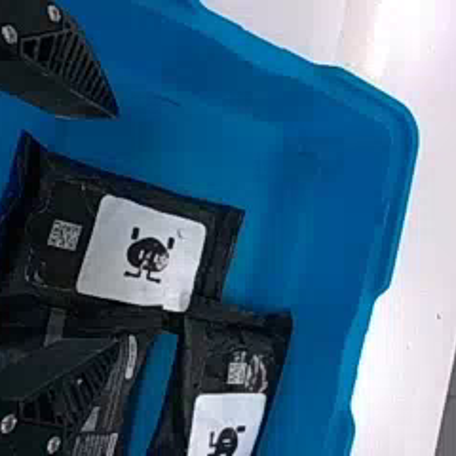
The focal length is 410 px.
is the white label at (147, 242) thinner than 6 inches across

yes

how far the black package at (234, 341) from the labelled package at (107, 242)
Round it. Write numbers in words.

four inches

